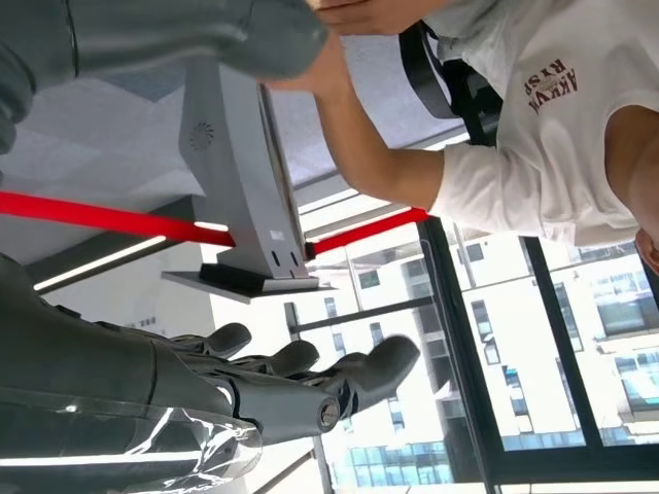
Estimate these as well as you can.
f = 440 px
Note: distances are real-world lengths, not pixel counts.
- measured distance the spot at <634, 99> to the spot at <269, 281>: 32 in
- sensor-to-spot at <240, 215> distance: 48 in
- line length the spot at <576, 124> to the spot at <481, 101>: 18 in
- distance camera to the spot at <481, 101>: 42 in
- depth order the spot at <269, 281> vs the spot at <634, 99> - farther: the spot at <269, 281>
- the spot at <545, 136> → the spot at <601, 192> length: 4 in
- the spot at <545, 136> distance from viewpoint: 26 in
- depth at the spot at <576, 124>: 25 in
